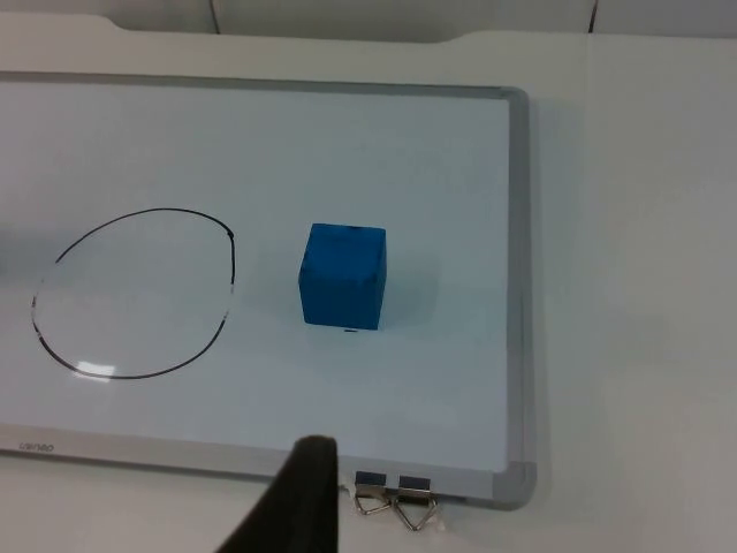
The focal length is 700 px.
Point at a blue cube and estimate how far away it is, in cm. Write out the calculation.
Location: (342, 278)
Endpoints: (338, 327), (346, 226)
Size in the image = √((346 - 338)² + (327 - 226)²) = 101 px
Physical size ≈ 6.9 cm
Depth = focal length × physical size / size in the image = 700 × 6.9 / 101 = 47.8 cm
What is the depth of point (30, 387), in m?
0.465
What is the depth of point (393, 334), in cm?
47.7
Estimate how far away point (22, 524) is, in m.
0.409
